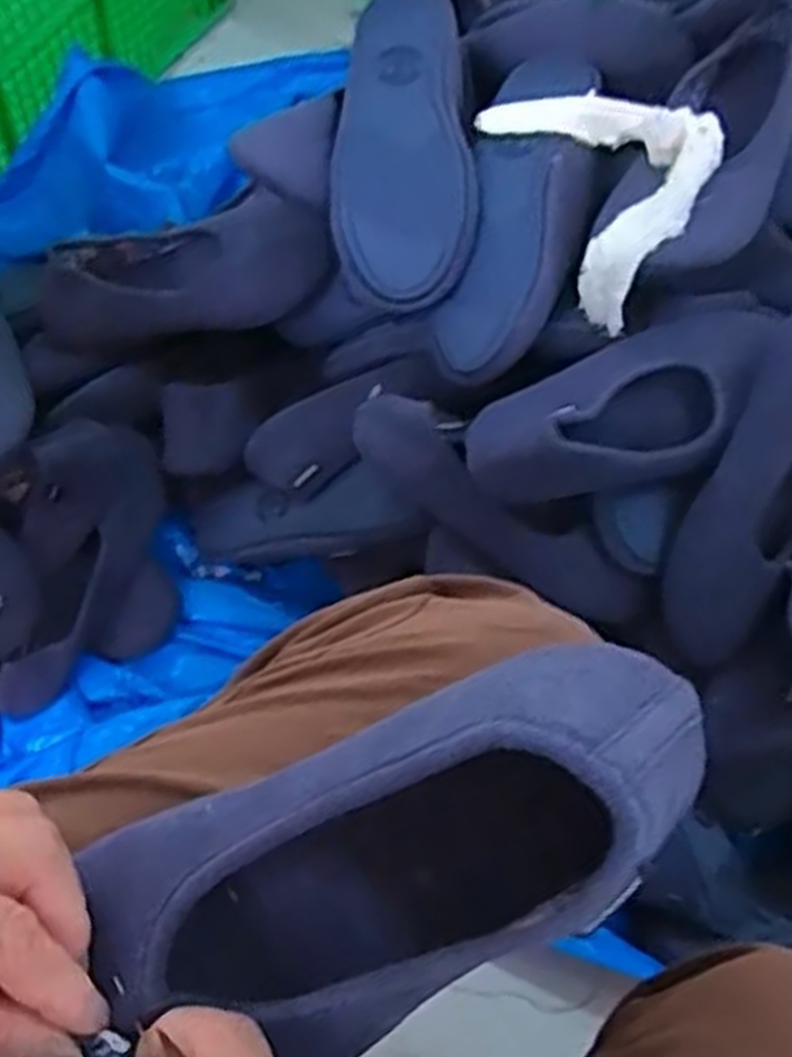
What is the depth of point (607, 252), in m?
0.653
